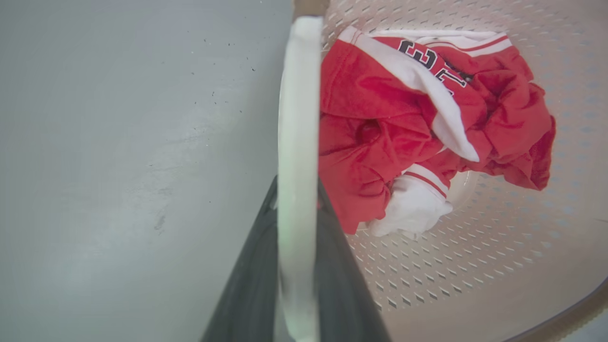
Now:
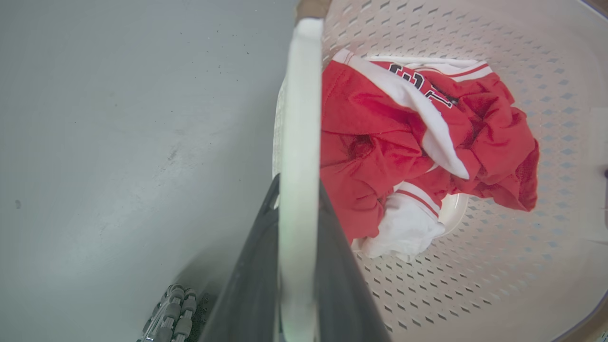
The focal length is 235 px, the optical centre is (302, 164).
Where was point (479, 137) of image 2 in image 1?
[492, 118]
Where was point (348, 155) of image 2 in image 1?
[356, 139]
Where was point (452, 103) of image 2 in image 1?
[466, 81]
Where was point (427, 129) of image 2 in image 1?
[438, 112]
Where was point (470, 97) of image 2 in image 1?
[486, 74]
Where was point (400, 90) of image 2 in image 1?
[410, 72]
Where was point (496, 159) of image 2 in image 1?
[508, 141]
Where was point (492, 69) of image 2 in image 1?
[511, 42]
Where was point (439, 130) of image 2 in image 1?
[449, 114]
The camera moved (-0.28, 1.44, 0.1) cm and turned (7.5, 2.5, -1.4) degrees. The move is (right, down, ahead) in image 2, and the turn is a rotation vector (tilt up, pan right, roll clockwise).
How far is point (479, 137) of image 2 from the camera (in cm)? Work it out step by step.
In image 1: (492, 118)
Lens distortion: small
Without the rotation = (492, 118) rotated by (-7.5, -2.5, 1.4) degrees = (474, 155)
Disparity in y = 155 - 137 = 18 px
Pixels from centre = 155 - 164 = -9 px
Depth = (focal length * move down - pixels from centre * move ahead) / disparity = (235 * 1.44 - (-9) * 0.1) / 18 = (338.4 - (-0.9)) / 18 = 339.3 / 18 = 18.9 cm
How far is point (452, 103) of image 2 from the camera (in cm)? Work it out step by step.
In image 1: (466, 81)
Lens distortion: small
Without the rotation = (466, 81) rotated by (-7.5, -2.5, 1.4) degrees = (447, 120)
Disparity in y = 120 - 103 = 17 px
Pixels from centre = 120 - 164 = -44 px
Depth = (focal length * move down - pixels from centre * move ahead) / disparity = (235 * 1.44 - (-44) * 0.1) / 17 = (338.4 - (-4.4)) / 17 = 342.8 / 17 = 20.2 cm
